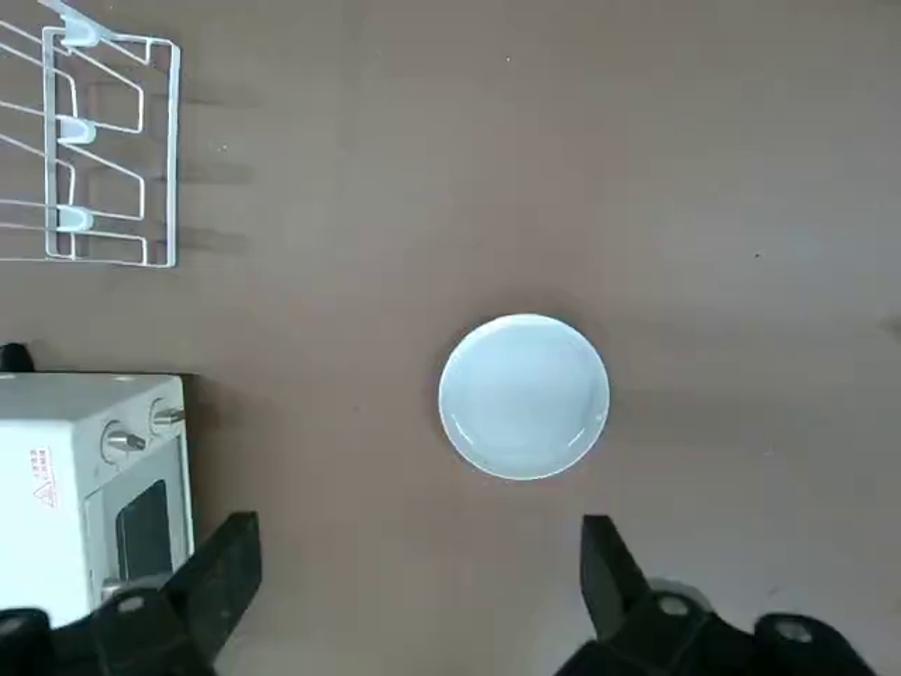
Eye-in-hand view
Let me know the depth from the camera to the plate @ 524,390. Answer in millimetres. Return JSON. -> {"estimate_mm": 601}
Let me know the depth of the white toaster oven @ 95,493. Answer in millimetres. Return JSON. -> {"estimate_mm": 438}
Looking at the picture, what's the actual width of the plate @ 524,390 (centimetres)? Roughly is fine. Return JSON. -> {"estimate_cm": 19}
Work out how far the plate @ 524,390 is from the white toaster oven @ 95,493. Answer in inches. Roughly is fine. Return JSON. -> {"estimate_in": 16}
